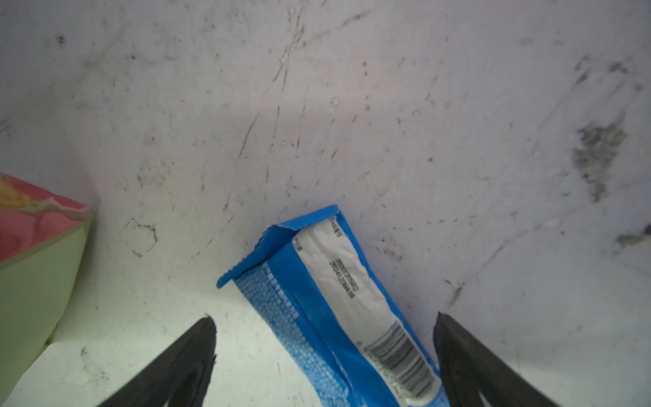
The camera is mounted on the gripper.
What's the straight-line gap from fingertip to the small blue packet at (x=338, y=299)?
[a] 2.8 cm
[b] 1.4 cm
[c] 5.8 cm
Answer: b
